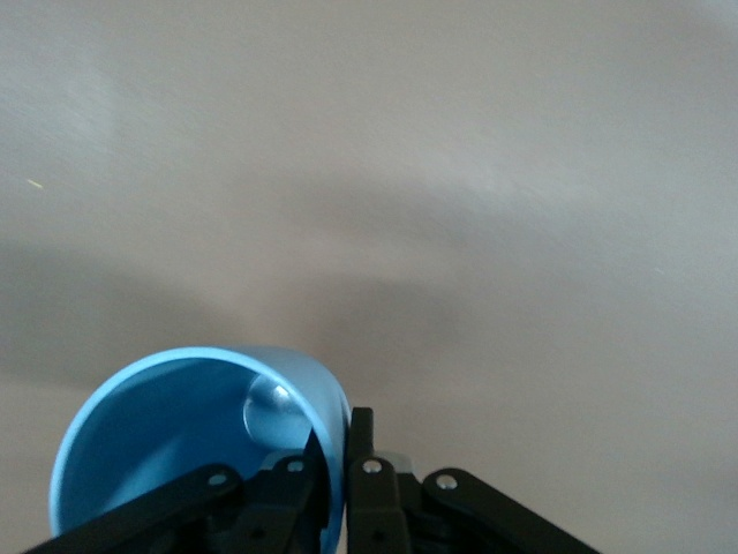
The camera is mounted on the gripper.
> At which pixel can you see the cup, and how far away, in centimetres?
(174, 451), 17.3 centimetres
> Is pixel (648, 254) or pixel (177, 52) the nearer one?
pixel (177, 52)
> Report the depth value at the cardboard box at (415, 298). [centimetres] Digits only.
not found
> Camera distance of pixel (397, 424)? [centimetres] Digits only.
32.9
